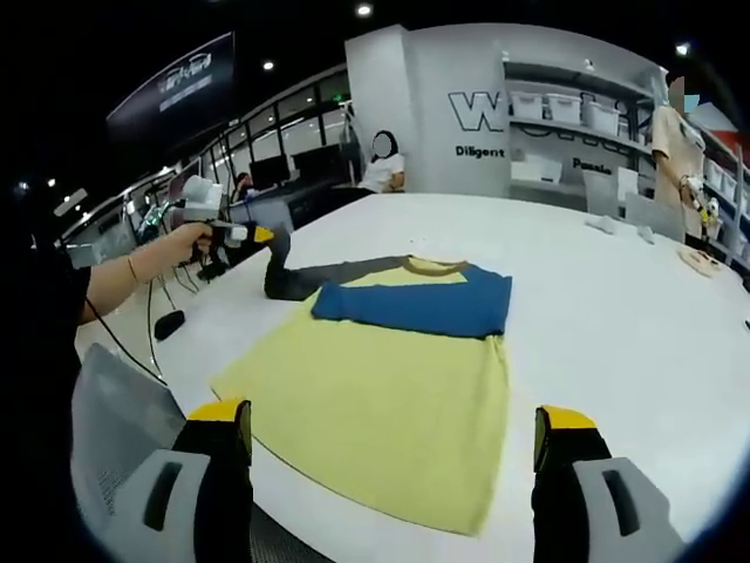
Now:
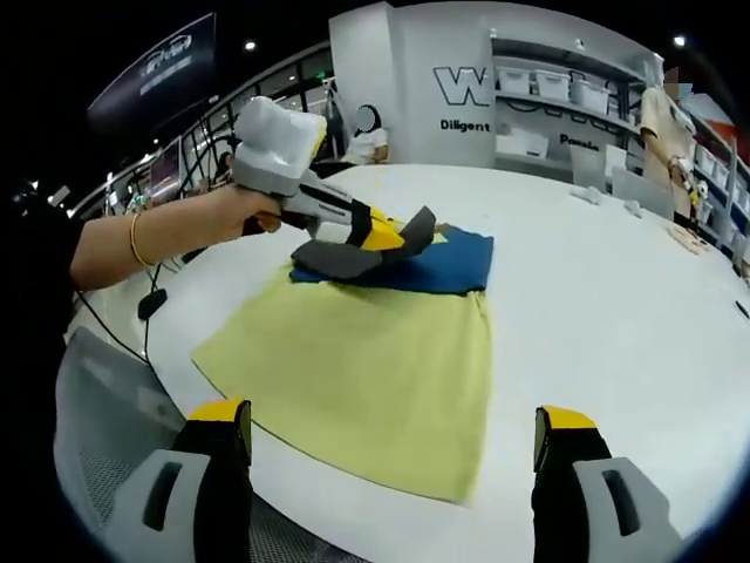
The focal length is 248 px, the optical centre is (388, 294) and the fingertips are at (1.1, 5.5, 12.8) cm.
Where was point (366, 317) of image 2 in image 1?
[385, 356]
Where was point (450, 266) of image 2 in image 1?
[469, 309]
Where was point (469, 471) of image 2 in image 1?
[483, 507]
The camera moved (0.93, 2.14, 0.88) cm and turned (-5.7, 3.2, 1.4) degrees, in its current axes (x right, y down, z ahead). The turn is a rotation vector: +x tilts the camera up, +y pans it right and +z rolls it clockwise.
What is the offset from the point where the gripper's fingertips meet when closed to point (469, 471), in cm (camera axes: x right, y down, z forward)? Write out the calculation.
Match in image 1: (483, 507)
Lens distortion: too large to triangulate
Depth: about 14.9 cm
Right of the camera: about 6.3 cm
Down from the camera: about 13.8 cm
Offset = (right, down, depth) - fingertips = (6.3, 13.8, 14.9) - (1.1, 5.5, 12.8) = (5.2, 8.3, 2.1) cm
Between the fingers? no
